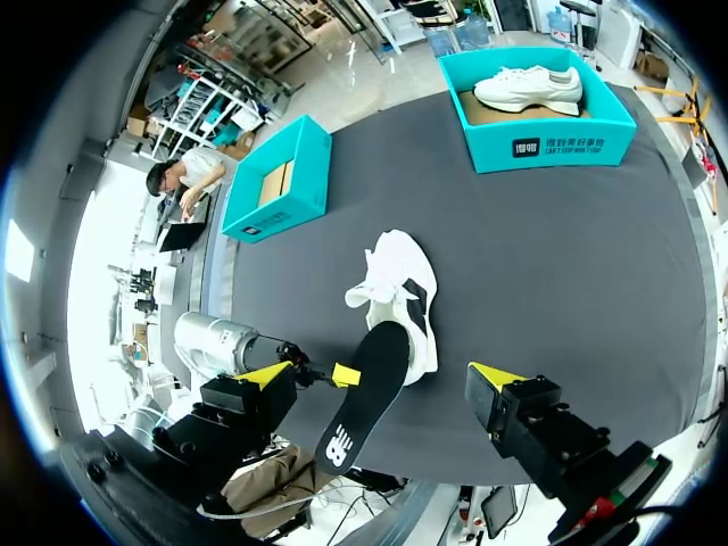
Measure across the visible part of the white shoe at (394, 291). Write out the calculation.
True size ~ 22.3 cm
Opposite edges: (365, 250), (436, 349)
Apparent size = sqrt((436 - 365)**2 + (349 - 250)**2) = 122 px
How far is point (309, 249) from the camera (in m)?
0.63
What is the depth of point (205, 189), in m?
1.20
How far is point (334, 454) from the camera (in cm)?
26.1
